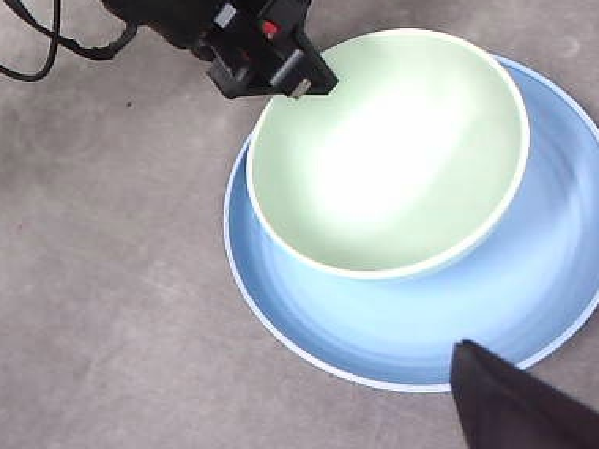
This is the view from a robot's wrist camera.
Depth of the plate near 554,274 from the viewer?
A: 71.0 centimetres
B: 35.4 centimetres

B

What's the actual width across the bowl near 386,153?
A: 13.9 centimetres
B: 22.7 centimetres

A

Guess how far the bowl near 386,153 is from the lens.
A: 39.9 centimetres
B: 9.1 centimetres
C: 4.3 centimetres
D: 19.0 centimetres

A

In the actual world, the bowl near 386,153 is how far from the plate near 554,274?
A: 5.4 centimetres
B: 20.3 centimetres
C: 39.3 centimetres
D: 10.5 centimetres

D

